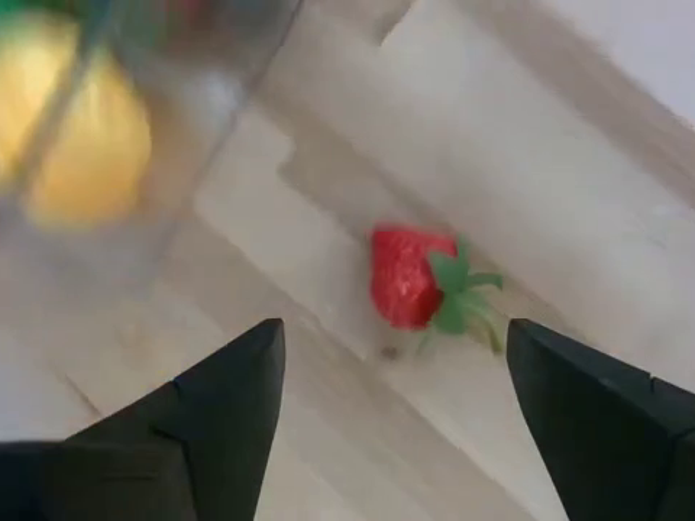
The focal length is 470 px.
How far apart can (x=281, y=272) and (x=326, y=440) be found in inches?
2.54

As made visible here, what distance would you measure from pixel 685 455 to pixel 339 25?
0.157 metres

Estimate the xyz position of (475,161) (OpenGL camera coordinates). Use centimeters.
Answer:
(4.4, 3.4, -15.9)

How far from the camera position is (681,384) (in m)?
0.153

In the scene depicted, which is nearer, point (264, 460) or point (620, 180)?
point (264, 460)

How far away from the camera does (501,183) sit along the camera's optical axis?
0.520 feet

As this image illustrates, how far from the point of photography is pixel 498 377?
0.163 meters

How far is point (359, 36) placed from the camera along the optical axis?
0.534ft

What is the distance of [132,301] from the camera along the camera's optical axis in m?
0.184

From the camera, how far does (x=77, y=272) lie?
18.6cm

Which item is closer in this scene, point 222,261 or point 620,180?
point 620,180

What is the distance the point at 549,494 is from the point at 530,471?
0.011m

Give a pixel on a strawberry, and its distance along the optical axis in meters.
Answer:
[410,275], 0.143 meters

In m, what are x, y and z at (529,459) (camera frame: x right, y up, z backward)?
(0.064, -0.071, -0.164)

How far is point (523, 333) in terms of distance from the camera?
9.7 cm

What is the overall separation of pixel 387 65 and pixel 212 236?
8.8 cm

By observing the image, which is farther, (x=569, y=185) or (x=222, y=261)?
(x=222, y=261)

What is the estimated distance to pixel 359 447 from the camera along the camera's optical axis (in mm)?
173
